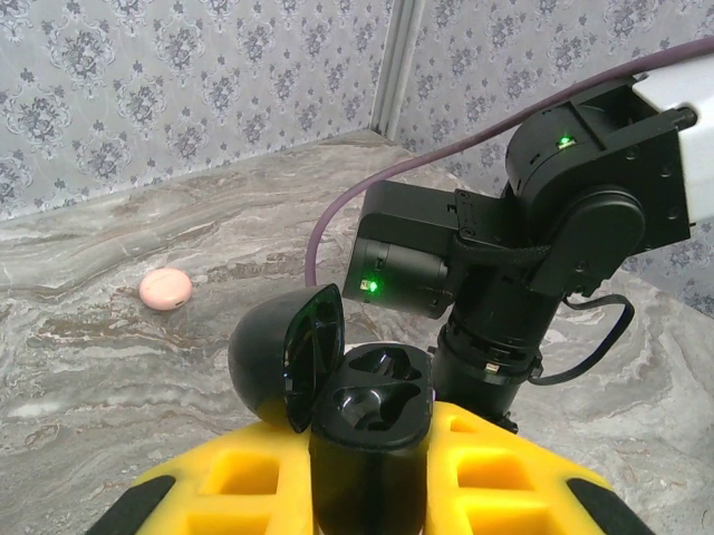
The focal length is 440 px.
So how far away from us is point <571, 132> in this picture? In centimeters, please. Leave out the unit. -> 18.5
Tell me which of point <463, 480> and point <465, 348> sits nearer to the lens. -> point <463, 480>
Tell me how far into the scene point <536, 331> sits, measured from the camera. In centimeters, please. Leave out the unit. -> 23.2
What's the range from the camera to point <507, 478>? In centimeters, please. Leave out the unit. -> 6.5
